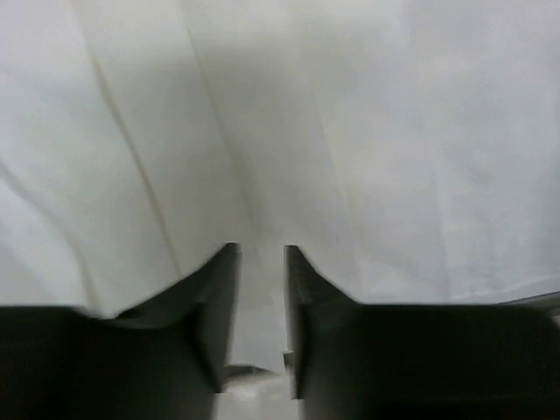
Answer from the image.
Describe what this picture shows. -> A blurry close view of a pale, creased, cloth-like surface, with two dark gripper fingers reaching in from the bottom edge.
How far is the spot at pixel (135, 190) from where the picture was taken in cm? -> 18.5
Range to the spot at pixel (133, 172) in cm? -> 17.9
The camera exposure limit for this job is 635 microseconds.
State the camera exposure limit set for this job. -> 635 microseconds
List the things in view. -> A pale creased cloth-like surface and two dark gripper fingers.
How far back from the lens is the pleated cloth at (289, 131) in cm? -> 17.9
